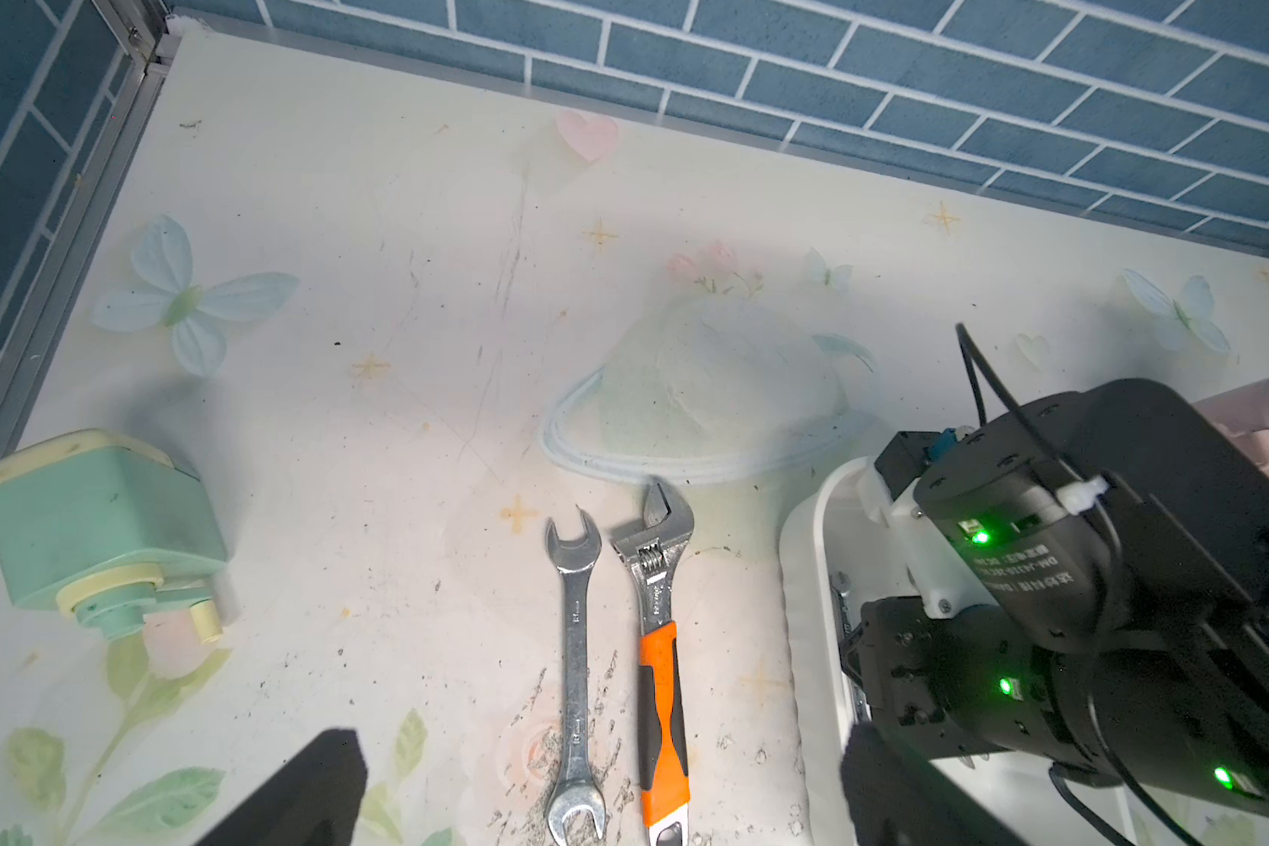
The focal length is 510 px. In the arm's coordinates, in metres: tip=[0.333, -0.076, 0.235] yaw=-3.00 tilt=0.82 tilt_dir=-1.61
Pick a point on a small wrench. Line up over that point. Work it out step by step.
Small wrench: pixel (650, 551)
Spot straight below the gripper: (528, 660)
Offset right in the image ≈ 0.073 m
Offset up in the image ≈ 0.060 m
Image right, in the arm's axes = (cos(yaw), sin(yaw)) = (cos(-3.00), sin(-3.00)) = (-0.990, -0.141)
Image up, in the arm's axes = (-sin(yaw), cos(yaw)) = (0.141, -0.990)
Move = offset right × image right + offset up × image up = 0.073 × (-0.990, -0.141) + 0.060 × (0.141, -0.990) = (-0.064, -0.070) m
Goal = tip + move = (0.333, -0.076) + (-0.064, -0.070) = (0.269, -0.146) m
Length of the move = √((-0.064)² + (-0.070)²) = 0.095 m
Lined up to begin with (within 0.02 m)? 0.095 ≥ 0.02, so no
